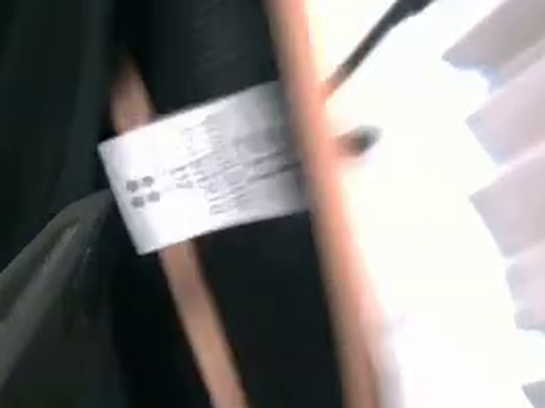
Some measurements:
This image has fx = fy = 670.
what depth is the spot at pixel (413, 83) at
A: 0.3 m
B: 0.7 m
C: 1.5 m
D: 0.1 m
Answer: C: 1.5 m
Tell me the distance from the camera to the spot at pixel (403, 245).
A: 0.9 m
B: 1.3 m
Answer: B: 1.3 m
the depth at the spot at pixel (541, 253)?
A: 0.4 m
B: 1.2 m
C: 0.2 m
D: 0.7 m
Answer: B: 1.2 m
How far away from the viewer does the spot at pixel (423, 139) sit?
A: 1.4 m
B: 0.7 m
Answer: A: 1.4 m
